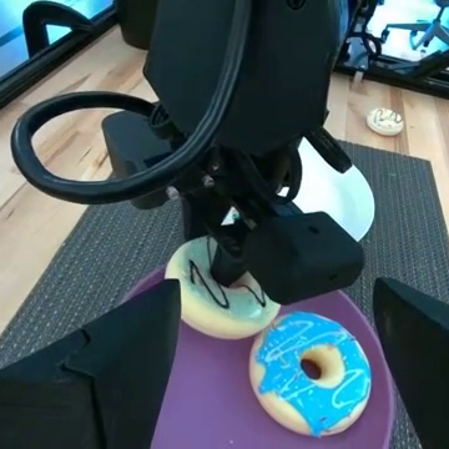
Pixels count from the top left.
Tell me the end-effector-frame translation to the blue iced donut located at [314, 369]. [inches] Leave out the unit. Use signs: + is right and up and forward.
1.5, -5.1, 5.2
